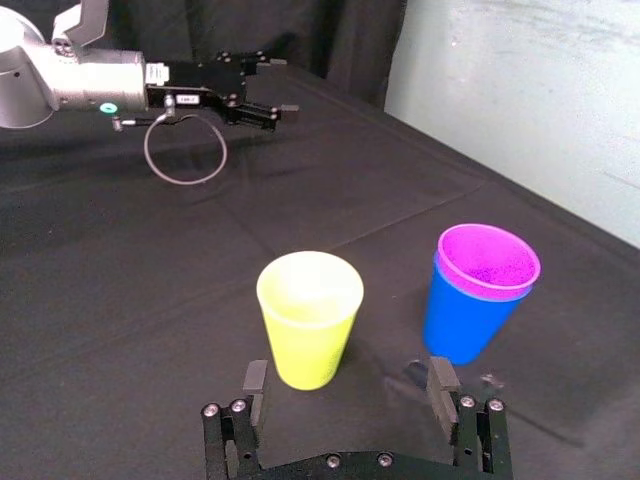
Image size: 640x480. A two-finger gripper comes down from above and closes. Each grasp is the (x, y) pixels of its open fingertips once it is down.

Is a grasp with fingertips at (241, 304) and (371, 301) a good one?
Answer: Yes

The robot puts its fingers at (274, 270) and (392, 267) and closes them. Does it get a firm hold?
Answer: No

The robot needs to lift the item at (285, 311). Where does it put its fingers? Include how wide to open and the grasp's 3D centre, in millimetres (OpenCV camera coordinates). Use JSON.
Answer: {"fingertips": [[244, 315], [372, 321]], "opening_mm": 83, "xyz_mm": [-10, 47, 256]}

